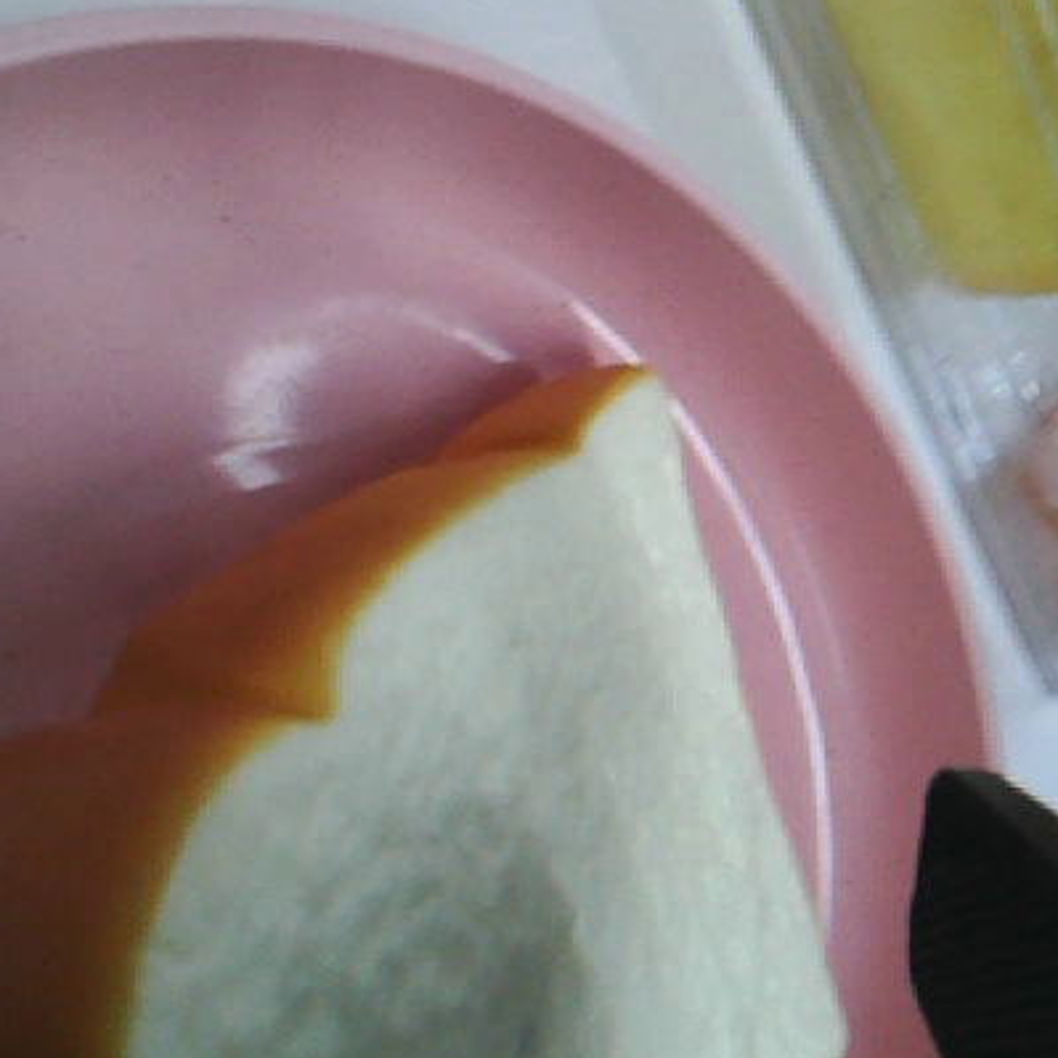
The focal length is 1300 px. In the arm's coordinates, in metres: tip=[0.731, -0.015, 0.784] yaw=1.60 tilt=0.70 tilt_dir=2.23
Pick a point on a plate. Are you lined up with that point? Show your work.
Plate: at (51, 306)
Spot straight below the gripper: (265, 789)
Gap right in the image ≈ -0.028 m
Gap up in the image ≈ 0.056 m
Image right, in the arm's axes = (cos(yaw), sin(yaw)) = (cos(1.60), sin(1.60)) = (-0.029, 1.000)
Image up, in the arm's axes = (-sin(yaw), cos(yaw)) = (-1.000, -0.029)
Move = gap right * image right + gap up * image up = -0.028 * (-0.029, 1.000) + 0.056 * (-1.000, -0.029) = (-0.055, -0.030) m
Target = tip + move = (0.731, -0.015) + (-0.055, -0.030) = (0.676, -0.045) m
Length of the move = sqrt((-0.055)^2 + (-0.030)^2) = 0.063 m
Lined up (within 0.02 m)? 0.063 >= 0.02, so no
